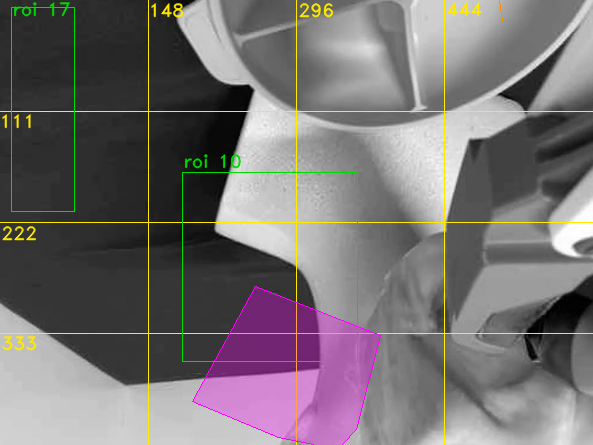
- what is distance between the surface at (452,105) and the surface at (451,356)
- Approximately 5.8 inches.
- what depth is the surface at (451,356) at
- Approximately 8.8 inches.
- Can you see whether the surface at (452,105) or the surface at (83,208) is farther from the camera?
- The surface at (83,208).
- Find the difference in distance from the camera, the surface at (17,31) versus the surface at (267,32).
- Approximately 1.5 inches.
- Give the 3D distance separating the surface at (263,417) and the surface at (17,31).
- Approximately 29.8 inches.
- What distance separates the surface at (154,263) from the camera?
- Approximately 20.7 inches.
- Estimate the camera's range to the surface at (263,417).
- Approximately 34.9 inches.
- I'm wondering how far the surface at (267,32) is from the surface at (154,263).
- Approximately 13.1 inches.
